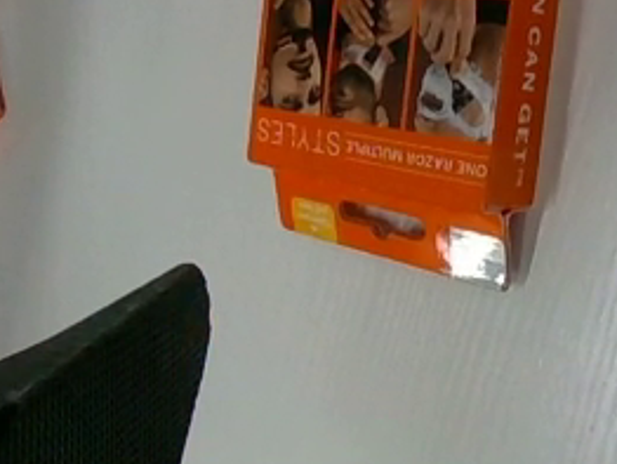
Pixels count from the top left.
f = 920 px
> the spot at pixel (27,392) vs the spot at pixel (60,189), which is further away
Answer in a sentence.
Ranking the spot at pixel (27,392) and the spot at pixel (60,189) by depth, the farther comes out as the spot at pixel (60,189).
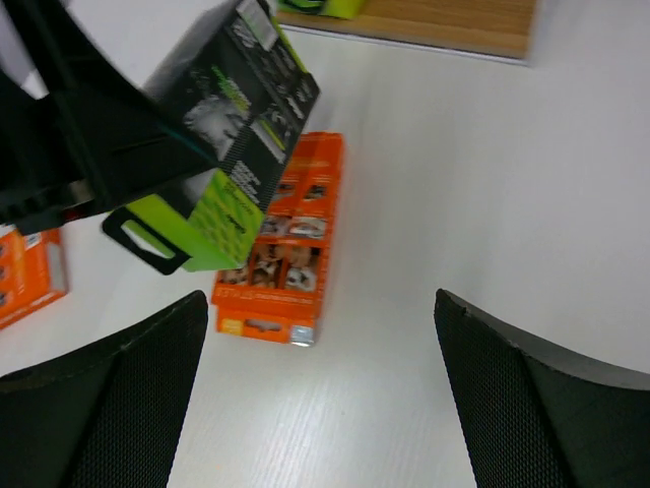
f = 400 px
> the spot at pixel (585,287) vs the spot at pixel (167,83), which is further away
Answer in a sentence.
Ranking the spot at pixel (585,287) and the spot at pixel (167,83) by depth, the farther comes out as the spot at pixel (585,287).
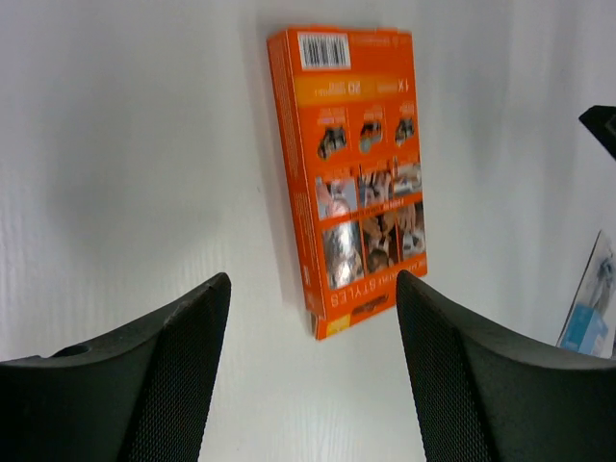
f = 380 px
> the spot at pixel (147,367) vs the spot at pixel (243,42), which is further away
Answer in a sentence.
Ranking the spot at pixel (147,367) and the spot at pixel (243,42) by depth, the farther comes out as the spot at pixel (243,42).
